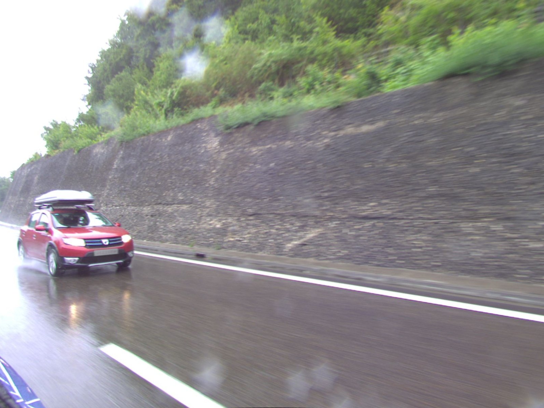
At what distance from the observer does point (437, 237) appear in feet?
22.1

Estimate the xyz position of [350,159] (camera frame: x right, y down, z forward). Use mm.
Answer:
(1972, -1093, 8502)

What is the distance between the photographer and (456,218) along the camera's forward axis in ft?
21.6

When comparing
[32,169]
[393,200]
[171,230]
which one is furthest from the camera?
[32,169]

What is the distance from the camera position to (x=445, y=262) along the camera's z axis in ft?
21.4

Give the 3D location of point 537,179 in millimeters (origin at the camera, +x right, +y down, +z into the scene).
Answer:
(4648, -426, 5908)

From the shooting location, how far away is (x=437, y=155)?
713cm

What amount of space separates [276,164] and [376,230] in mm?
3840

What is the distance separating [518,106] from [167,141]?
1322 centimetres

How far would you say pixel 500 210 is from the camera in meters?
6.12

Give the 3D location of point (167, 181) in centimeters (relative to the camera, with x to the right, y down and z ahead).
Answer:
(-444, -95, 1445)

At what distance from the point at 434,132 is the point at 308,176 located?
331 centimetres

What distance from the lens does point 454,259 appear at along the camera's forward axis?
643 centimetres

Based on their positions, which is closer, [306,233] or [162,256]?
[306,233]

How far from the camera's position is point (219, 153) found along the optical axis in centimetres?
1245

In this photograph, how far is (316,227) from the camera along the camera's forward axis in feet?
28.7

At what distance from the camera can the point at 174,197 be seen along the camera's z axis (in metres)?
13.8

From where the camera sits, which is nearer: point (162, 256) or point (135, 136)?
point (162, 256)

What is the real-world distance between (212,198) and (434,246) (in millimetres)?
7551

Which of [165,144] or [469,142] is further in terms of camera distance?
[165,144]

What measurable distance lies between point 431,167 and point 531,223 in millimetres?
2010

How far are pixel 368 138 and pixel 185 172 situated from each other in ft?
25.9

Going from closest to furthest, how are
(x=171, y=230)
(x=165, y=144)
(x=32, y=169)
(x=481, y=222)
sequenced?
1. (x=481, y=222)
2. (x=171, y=230)
3. (x=165, y=144)
4. (x=32, y=169)
